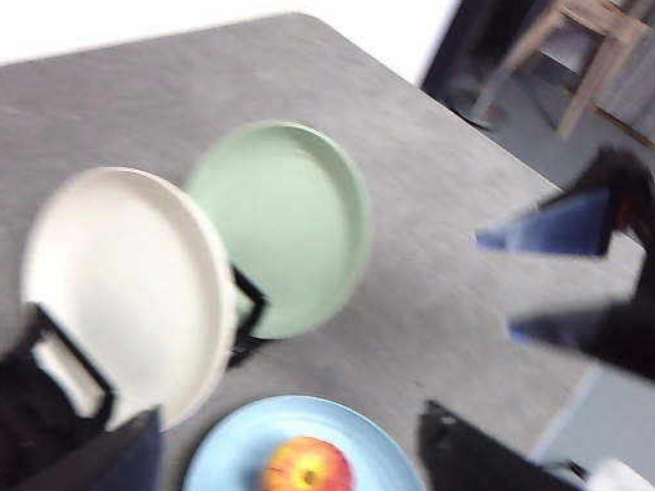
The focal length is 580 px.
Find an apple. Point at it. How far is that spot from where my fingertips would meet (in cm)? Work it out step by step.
Where the fingertips would meet: at (291, 422), depth ~ 13.3 cm
Apple: at (306, 480), depth ~ 43.3 cm
Ahead = object depth - fingertip depth = 43.3 - 13.3 = 30.0 cm
Right of the fingertips ~ 1.0 cm
Down from the fingertips ~ 10.3 cm
Total distance = sqrt(ahead**2 + right**2 + down**2) = sqrt(30.0**2 + 1.0**2 + 10.3**2) = 31.7 cm
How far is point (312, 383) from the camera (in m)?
0.574
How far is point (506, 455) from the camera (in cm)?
10.3
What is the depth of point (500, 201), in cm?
87.8
